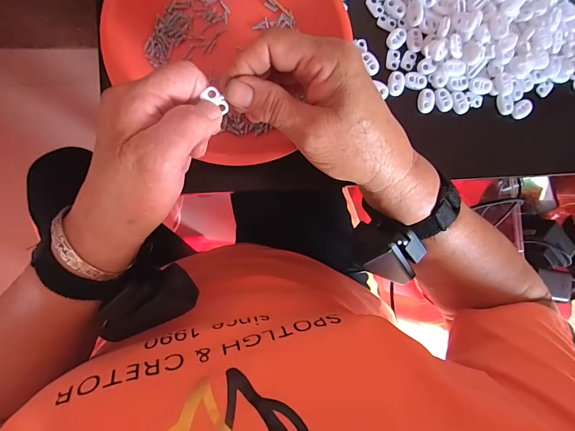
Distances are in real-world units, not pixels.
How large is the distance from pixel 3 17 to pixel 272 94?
3.969 ft

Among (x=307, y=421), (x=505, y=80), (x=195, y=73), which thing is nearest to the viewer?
(x=307, y=421)

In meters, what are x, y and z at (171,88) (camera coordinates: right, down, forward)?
(-0.066, -0.072, 0.194)

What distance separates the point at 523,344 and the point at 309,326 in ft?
0.49

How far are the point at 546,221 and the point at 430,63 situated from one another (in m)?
0.46

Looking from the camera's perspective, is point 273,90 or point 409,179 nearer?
point 273,90

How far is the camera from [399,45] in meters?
0.32

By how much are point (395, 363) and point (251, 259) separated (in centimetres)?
19.8

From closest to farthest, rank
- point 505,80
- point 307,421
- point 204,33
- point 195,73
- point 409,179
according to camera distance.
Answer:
point 307,421 < point 195,73 < point 409,179 < point 204,33 < point 505,80

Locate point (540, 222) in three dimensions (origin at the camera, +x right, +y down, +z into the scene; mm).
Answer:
(461, 12, 623)

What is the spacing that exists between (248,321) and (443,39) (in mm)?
303

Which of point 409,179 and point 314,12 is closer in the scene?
point 409,179

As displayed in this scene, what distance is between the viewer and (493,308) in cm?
28.4

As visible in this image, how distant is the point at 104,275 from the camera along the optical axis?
210 millimetres

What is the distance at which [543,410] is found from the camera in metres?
0.19

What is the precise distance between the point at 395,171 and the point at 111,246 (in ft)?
0.59

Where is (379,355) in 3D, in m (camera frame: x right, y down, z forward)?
(0.055, 0.084, 0.206)

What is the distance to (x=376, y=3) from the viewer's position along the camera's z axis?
0.32 m

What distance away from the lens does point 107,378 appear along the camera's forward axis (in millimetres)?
193

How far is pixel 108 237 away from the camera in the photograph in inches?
7.82

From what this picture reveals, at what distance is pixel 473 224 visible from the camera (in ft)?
0.87

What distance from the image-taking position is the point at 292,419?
0.18m

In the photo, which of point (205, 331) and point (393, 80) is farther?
point (393, 80)
